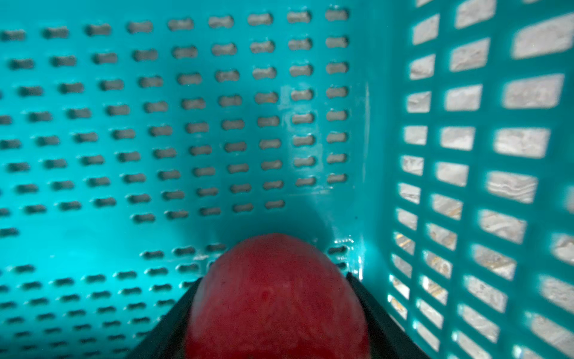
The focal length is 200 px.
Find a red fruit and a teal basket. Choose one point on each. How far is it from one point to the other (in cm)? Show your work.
Red fruit: at (250, 298), depth ≈ 6.0 cm
Teal basket: at (365, 127), depth ≈ 9.0 cm
Difference in the image plane ≈ 7.2 cm
Depth difference = 9.0 - 6.0 = 3.0 cm
Total distance = sqrt(difference in the image plane^2 + depth difference^2) = sqrt(7.2^2 + 3.0^2) = 7.8 cm
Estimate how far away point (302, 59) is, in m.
0.083
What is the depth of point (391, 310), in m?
0.097
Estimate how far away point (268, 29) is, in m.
0.079
